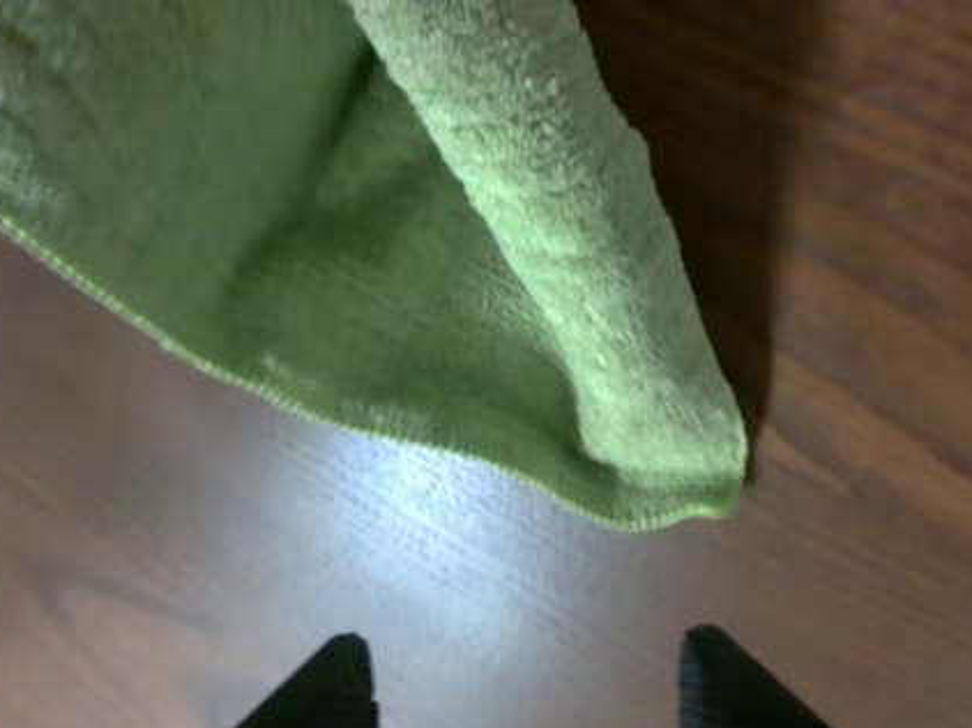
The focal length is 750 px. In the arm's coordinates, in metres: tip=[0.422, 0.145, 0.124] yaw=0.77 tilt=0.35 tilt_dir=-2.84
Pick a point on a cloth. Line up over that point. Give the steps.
Cloth: at (330, 180)
Spot straight below the gripper: (647, 435)
Error right in the image ≈ -0.087 m
Error up in the image ≈ 0.064 m
Image right, in the arm's axes = (cos(yaw), sin(yaw)) = (cos(0.77), sin(0.77)) = (0.718, 0.696)
Image up, in the arm's axes = (-sin(yaw), cos(yaw)) = (-0.696, 0.718)
Move = error right * image right + error up * image up = -0.087 * (0.718, 0.696) + 0.064 * (-0.696, 0.718) = (-0.107, -0.015) m
Target = tip + move = (0.422, 0.145) + (-0.107, -0.015) = (0.315, 0.130) m
Length of the move = sqrt((-0.107)^2 + (-0.015)^2) = 0.108 m
Lined up before the move (within 0.02 m)? 0.108 >= 0.02, so no
